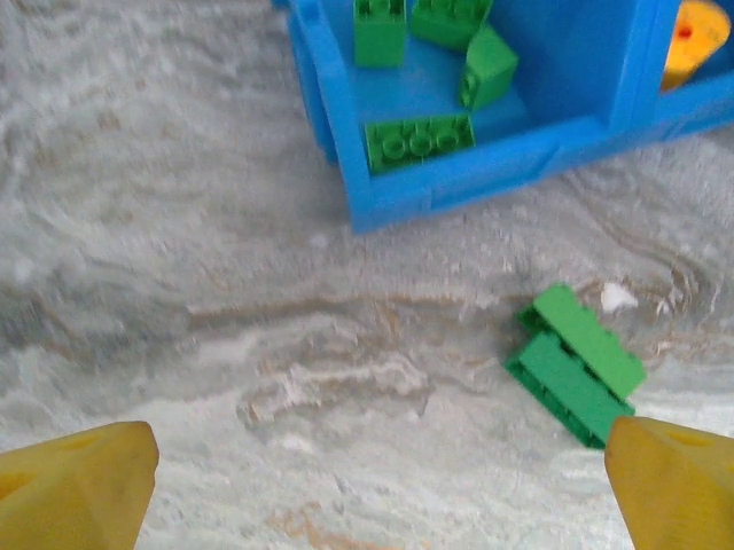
what is distance of the spot at pixel (532, 25) to the camera
Measure in centimetres.
27.2 centimeters
Between the blue bin near (482, 172) and the spot at pixel (536, 343), what's the distance (centimetres)?
9.1 centimeters
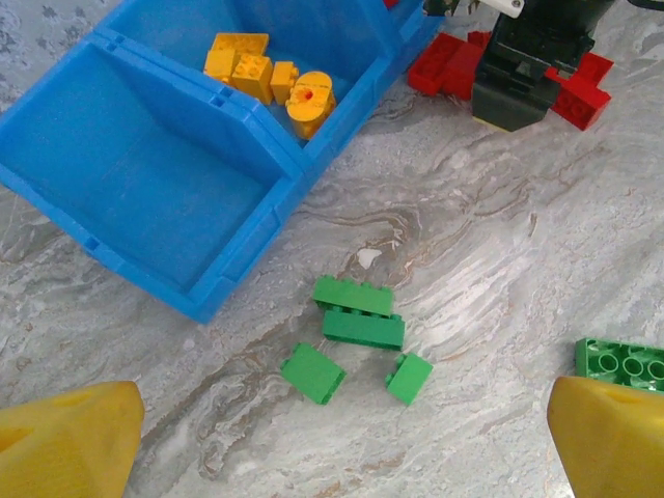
what is distance of the green legos near (357, 315) to the camera
Measure in centimetres.
32.1 centimeters
Between the green legos near (357, 315) and the spot at pixel (565, 138), what's the distance (centimetres)?
26.6 centimeters
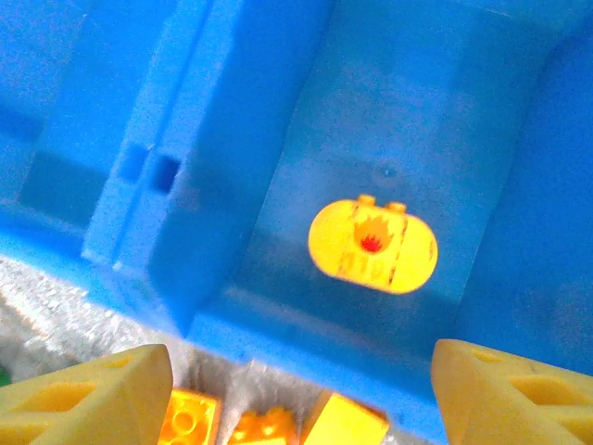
what is distance of the orange brick near (372, 245) to the camera
Measure in centimetres.
17.7 centimeters
Between the orange brick near (372, 245) and the blue bin near (140, 185), what's the distance (centimetres)?
11.0 centimeters
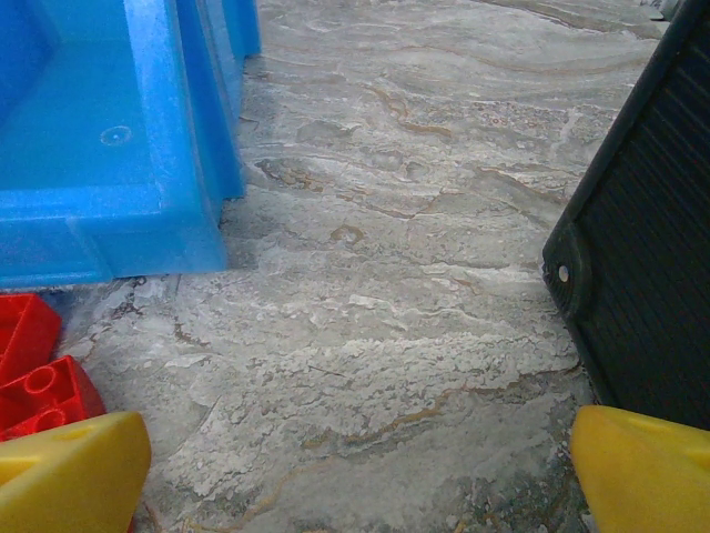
what is distance of the spot at pixel (394, 282) to the camera
Measure in centimetres.
18.5 centimeters
Between the red bricks near (32, 384) and the spot at pixel (607, 174), what's the distance (centimetres)?
18.8 centimeters
